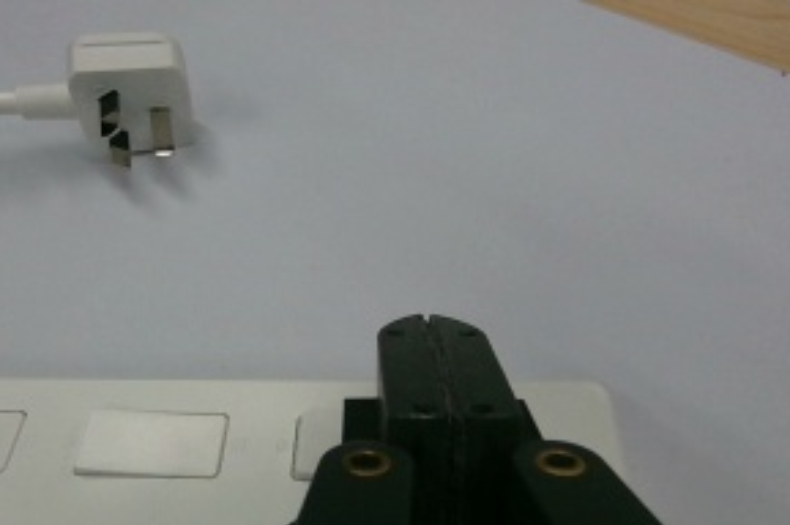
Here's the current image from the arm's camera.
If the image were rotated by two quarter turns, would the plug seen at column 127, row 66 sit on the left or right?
right
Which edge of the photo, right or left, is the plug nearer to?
left
